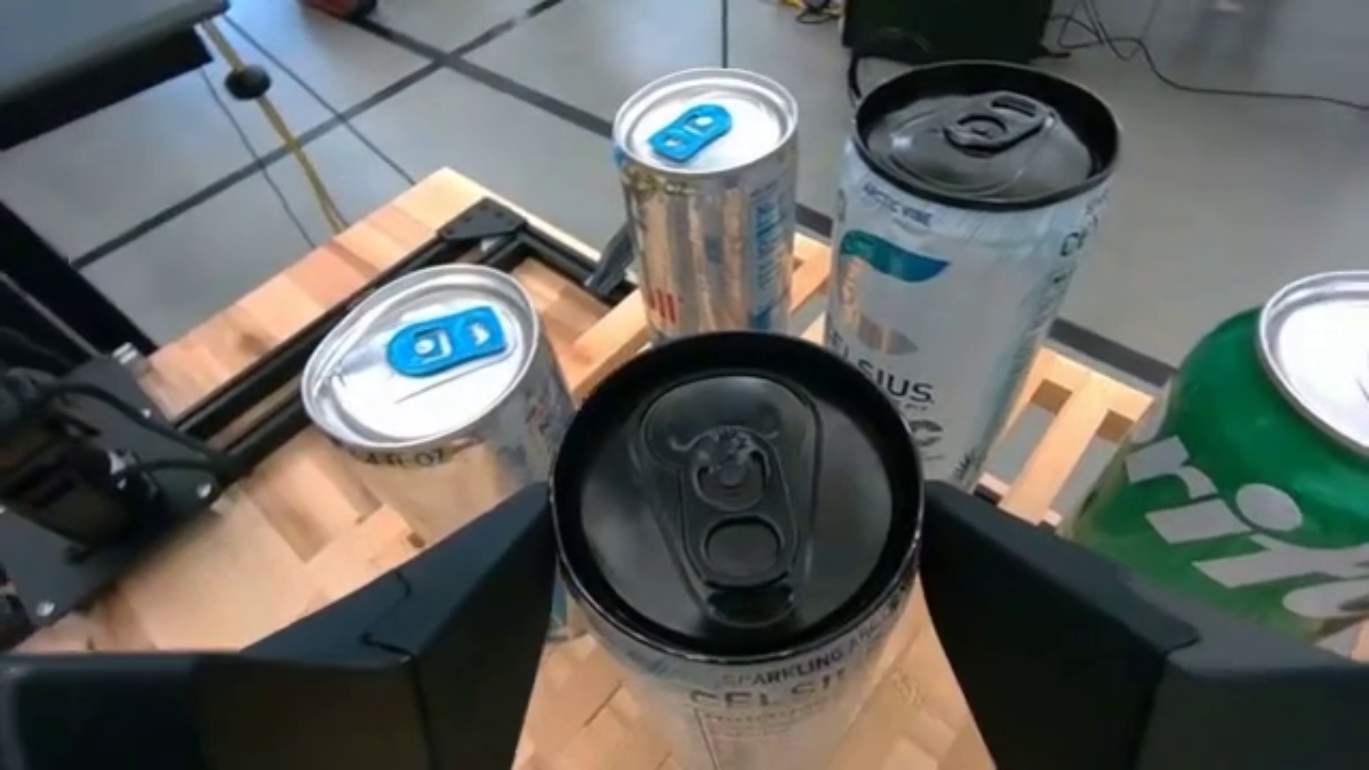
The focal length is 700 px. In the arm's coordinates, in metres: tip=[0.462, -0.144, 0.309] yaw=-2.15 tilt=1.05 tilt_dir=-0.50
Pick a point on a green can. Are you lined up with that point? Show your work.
Green can: at (1263, 471)
Where the gripper would land if lowered straight down: (744, 506)
Offset right in the picture ≈ 0.107 m
Offset up in the picture ≈ 0.022 m
Picture right, in the arm's axes = (cos(yaw), sin(yaw)) = (cos(-2.15), sin(-2.15)) = (-0.547, -0.837)
Picture up, in the arm's axes = (-sin(yaw), cos(yaw)) = (0.837, -0.547)
Move = offset right × picture right + offset up × picture up = 0.107 × (-0.547, -0.837) + 0.022 × (0.837, -0.547) = (-0.040, -0.102) m
Goal = tip + move = (0.462, -0.144) + (-0.040, -0.102) = (0.422, -0.246) m
Distance to move = √((-0.040)² + (-0.102)²) = 0.110 m
Lined up (within 0.02 m)? 0.110 ≥ 0.02, so no
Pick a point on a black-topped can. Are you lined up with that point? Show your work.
Black-topped can: at (741, 533)
Where the gripper would land if lowered straight down: (744, 506)
Offset right in the picture ≈ -0.001 m
Offset up in the picture ≈ -0.011 m
Picture right, in the arm's axes = (cos(yaw), sin(yaw)) = (cos(-2.15), sin(-2.15)) = (-0.547, -0.837)
Picture up, in the arm's axes = (-sin(yaw), cos(yaw)) = (0.837, -0.547)
Move = offset right × picture right + offset up × picture up = -0.001 × (-0.547, -0.837) + (-0.011) × (0.837, -0.547) = (-0.009, 0.007) m
Goal = tip + move = (0.462, -0.144) + (-0.009, 0.007) = (0.453, -0.137) m
Distance to move = √((-0.009)² + 0.007²) = 0.011 m
Lined up (within 0.02 m)? 0.011 < 0.02, so yes
